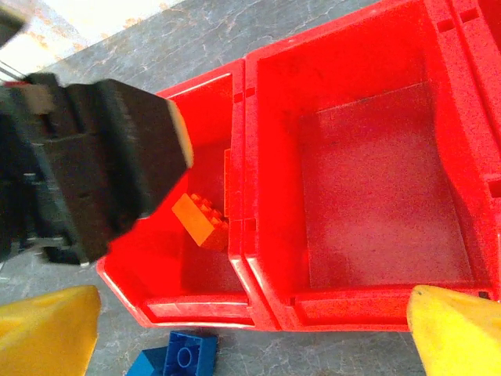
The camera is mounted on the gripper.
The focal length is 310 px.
- Look at the orange lego at pixel (200, 222). Is the containers at pixel (352, 306) farther from the camera than that, or closer?
= closer
- Across the image, toward the orange lego at pixel (200, 222), which way does the containers at pixel (352, 306) need to go? Left or right?
= left
- Based on the image, should the gripper go right or left to steer clear of the blue lego at pixel (184, 356)?
= right
